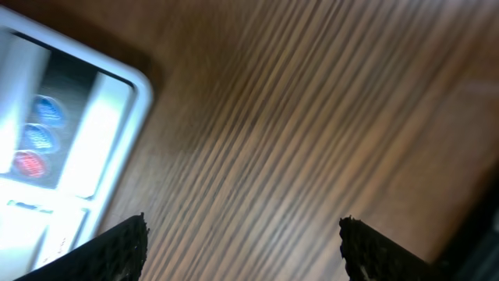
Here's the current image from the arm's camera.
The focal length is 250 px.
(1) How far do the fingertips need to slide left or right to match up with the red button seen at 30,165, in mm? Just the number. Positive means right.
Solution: -108
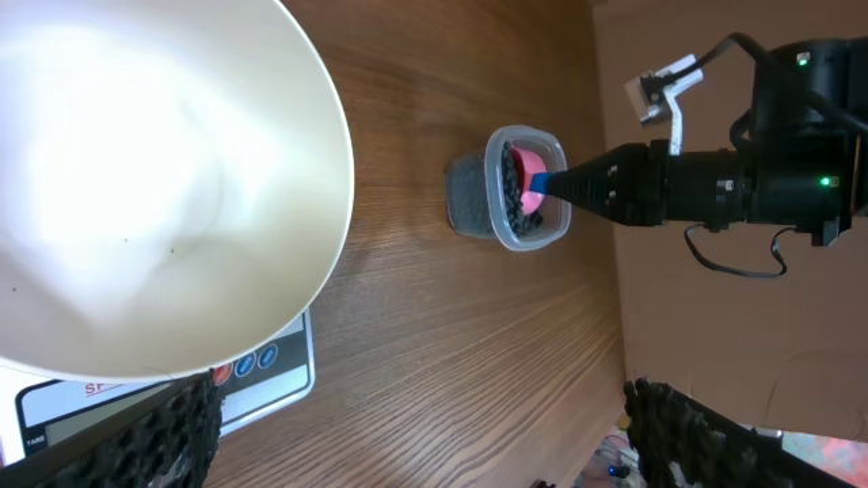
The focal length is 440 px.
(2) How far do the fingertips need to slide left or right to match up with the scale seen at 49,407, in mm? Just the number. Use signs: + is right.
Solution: -166
